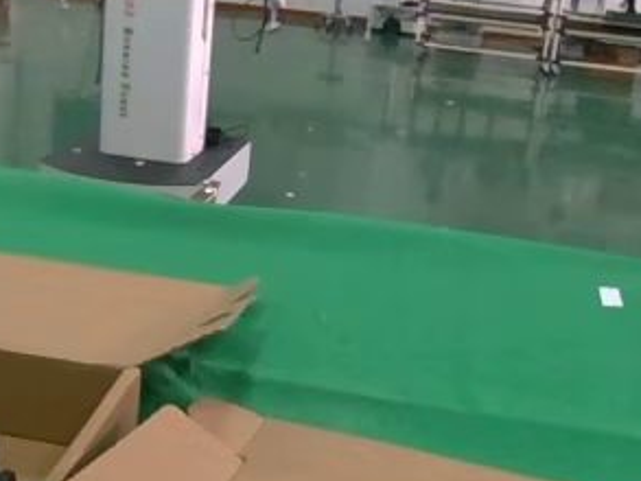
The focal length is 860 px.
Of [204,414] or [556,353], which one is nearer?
[204,414]

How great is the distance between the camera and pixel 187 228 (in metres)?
0.776

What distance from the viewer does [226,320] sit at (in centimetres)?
53.7

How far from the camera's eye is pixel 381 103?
472.6 cm

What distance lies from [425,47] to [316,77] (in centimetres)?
134.5

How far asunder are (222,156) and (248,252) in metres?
2.105

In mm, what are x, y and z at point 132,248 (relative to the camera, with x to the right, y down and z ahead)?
(-160, 6, 729)

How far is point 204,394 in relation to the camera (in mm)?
524

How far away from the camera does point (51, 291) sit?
2.009 feet

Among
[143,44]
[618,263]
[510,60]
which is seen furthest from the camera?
[510,60]

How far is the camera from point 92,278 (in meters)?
0.648

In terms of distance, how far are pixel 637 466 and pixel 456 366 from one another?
13.3 cm

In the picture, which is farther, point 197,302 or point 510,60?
point 510,60

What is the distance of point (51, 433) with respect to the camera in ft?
1.533

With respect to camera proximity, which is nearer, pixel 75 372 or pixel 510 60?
pixel 75 372

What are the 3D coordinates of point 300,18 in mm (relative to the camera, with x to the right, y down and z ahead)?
(-157, -1756, 6654)

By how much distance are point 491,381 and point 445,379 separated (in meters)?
0.030

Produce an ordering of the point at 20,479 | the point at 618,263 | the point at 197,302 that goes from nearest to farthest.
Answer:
the point at 20,479 → the point at 197,302 → the point at 618,263

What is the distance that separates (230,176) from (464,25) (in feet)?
12.578

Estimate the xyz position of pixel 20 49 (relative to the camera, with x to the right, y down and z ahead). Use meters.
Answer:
(-1.913, -1.219, 5.321)

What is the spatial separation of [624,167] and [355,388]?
3.748 meters

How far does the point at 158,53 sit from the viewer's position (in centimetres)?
254.0

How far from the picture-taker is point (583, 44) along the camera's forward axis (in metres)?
5.969
